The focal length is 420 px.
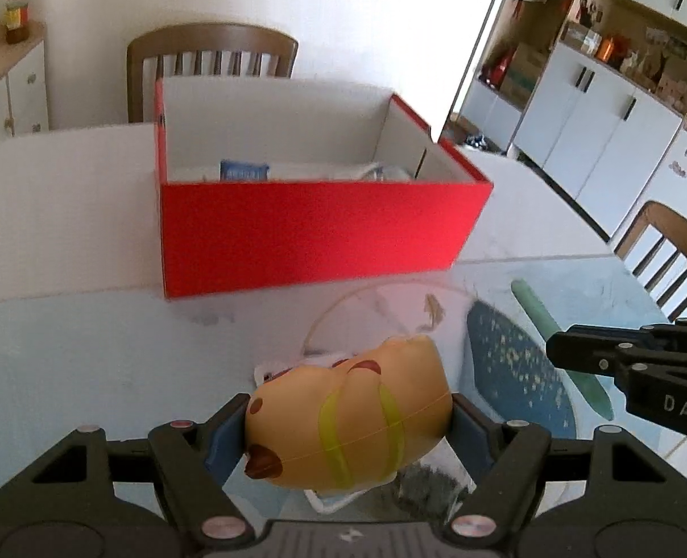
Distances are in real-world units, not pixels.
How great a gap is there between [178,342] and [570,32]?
274.5 cm

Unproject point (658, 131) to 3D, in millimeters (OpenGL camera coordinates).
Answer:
(1574, 767, -1618)

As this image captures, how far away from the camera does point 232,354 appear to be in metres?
0.299

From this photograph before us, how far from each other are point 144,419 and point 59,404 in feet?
0.207

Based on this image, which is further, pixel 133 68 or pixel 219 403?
pixel 133 68

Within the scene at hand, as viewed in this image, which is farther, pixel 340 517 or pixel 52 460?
pixel 340 517

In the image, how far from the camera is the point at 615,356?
0.163m

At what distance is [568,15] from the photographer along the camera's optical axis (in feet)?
6.478

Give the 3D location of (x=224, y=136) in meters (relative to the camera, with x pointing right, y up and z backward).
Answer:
(-0.133, 0.161, -0.447)

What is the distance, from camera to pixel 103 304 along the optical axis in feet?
0.978

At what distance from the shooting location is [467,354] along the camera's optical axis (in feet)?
1.160

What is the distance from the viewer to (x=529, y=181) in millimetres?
680

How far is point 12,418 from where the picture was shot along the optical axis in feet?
0.689

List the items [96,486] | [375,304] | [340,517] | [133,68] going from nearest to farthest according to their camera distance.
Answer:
[96,486], [340,517], [375,304], [133,68]

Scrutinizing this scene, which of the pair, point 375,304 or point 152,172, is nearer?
point 375,304

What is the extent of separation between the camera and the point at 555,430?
31.3cm

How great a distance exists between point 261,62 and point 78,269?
0.939 m

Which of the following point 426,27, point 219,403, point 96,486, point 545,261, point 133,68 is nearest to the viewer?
point 96,486

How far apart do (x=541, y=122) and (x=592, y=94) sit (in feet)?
1.442

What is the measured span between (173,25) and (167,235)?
872mm

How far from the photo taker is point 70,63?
0.864 metres

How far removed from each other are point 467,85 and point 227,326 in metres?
3.148

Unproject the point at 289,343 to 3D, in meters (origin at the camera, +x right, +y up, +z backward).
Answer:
(-0.041, -0.049, -0.318)
